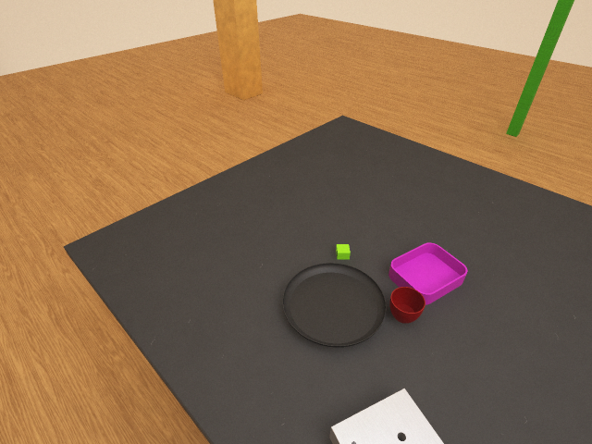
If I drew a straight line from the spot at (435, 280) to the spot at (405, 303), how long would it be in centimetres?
10.0
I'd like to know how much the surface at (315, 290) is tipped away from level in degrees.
0
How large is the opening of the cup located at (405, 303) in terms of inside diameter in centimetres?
5.9
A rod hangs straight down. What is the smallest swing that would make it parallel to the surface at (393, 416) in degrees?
90
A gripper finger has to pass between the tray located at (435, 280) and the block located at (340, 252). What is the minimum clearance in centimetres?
9.0
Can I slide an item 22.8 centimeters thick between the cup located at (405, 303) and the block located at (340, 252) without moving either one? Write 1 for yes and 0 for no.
0
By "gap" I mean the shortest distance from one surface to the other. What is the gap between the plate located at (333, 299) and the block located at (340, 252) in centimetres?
3.0
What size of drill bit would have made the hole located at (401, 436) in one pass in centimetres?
1.2
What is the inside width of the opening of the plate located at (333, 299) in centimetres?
19.7
